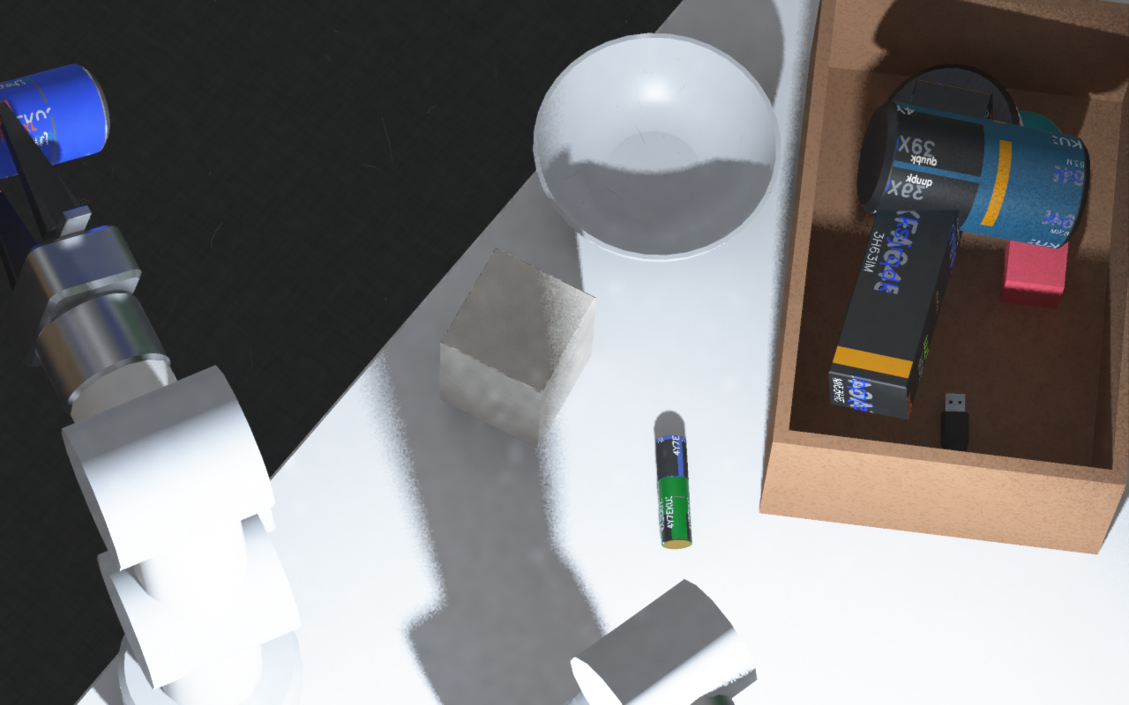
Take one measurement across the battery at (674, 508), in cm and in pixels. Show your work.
Real span ~ 6.8 cm
Edges: (670, 435), (677, 548)
Apparent span = sqrt((677 - 670)**2 + (548 - 435)**2) = 113 px
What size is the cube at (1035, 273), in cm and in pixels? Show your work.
Real span ~ 3.7 cm
Edges: (1002, 270), (1065, 276)
Apparent span = sqrt((1065 - 1002)**2 + (276 - 270)**2) = 63 px
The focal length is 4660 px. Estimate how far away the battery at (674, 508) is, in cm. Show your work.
Depth = focal length * real span / apparent span = 4660 * 6.8 / 113 = 280.4 cm
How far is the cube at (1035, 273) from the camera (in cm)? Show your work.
Depth = focal length * real span / apparent span = 4660 * 3.7 / 63 = 273.7 cm
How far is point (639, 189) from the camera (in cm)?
280.4
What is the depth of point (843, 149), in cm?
281.8
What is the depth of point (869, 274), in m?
2.65
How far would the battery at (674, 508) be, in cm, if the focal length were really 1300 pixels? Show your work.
Depth = focal length * real span / apparent span = 1300 * 6.8 / 113 = 78.2 cm
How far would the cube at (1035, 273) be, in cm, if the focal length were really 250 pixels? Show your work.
Depth = focal length * real span / apparent span = 250 * 3.7 / 63 = 14.7 cm
